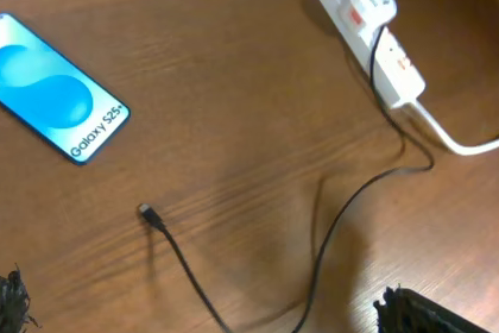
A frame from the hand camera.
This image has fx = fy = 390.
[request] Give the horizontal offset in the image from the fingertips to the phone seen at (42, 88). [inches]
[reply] Looks like 6.1 in left.
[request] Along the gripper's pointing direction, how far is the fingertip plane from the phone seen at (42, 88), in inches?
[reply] 11.1 in forward.
